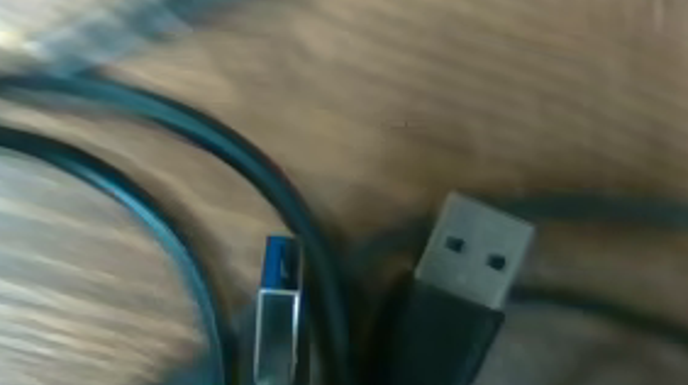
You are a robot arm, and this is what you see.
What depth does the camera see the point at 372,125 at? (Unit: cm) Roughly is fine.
Roughly 11 centimetres from the viewpoint.
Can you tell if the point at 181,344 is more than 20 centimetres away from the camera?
No
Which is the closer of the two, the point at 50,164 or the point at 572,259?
The point at 50,164 is closest.
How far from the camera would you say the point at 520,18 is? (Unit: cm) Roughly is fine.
It's about 11 centimetres away.
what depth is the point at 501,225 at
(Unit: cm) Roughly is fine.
Roughly 12 centimetres from the viewpoint.
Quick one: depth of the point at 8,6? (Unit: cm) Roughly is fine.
Depth: 9 centimetres.
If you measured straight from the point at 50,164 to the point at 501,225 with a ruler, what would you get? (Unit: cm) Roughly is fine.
Around 6 centimetres, point to point.
